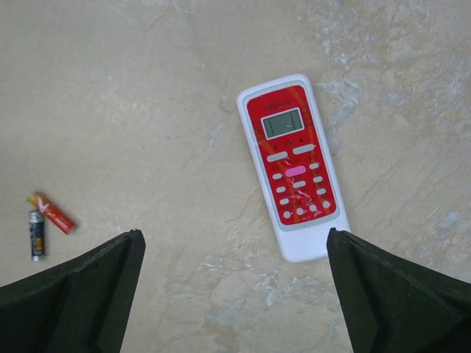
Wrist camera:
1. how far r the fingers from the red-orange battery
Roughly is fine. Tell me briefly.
The gap from the gripper tips to the red-orange battery is around 20 centimetres.
